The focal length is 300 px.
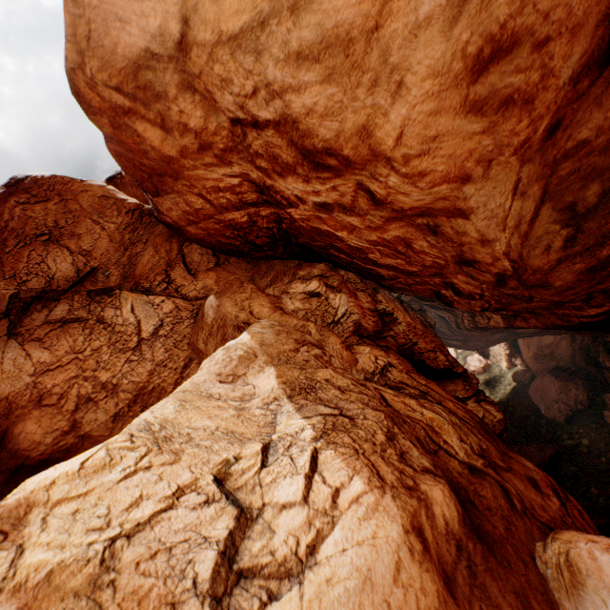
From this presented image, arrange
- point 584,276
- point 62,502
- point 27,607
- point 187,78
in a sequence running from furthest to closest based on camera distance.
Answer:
point 584,276 → point 187,78 → point 62,502 → point 27,607

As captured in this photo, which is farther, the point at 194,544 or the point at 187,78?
the point at 187,78

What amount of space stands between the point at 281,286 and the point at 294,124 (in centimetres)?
761

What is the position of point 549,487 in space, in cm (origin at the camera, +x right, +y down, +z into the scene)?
(570, 426, 711)

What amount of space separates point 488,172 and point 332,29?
18.0 ft

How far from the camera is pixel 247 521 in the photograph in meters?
5.26

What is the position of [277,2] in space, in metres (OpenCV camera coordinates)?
(-0.62, -6.96, 7.01)

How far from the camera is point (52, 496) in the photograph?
5.37m

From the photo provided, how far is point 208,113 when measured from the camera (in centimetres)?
999

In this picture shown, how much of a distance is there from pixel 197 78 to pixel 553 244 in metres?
11.6

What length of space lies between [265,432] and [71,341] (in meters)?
11.4

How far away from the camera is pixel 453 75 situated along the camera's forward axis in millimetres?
7109

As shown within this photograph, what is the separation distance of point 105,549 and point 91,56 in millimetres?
12220

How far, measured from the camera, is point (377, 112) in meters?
7.97

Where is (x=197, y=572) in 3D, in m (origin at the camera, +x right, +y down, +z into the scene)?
(-1.64, 4.09, 4.66)

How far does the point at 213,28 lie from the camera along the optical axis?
25.3ft

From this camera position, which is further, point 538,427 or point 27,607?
point 538,427

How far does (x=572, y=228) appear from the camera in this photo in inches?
347

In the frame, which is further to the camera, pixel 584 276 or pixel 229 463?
pixel 584 276

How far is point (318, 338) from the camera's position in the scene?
11.6 meters

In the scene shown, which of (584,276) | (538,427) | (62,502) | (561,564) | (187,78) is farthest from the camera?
(538,427)

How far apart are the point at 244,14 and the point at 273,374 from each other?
9.27 m

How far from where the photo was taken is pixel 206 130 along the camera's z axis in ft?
34.1
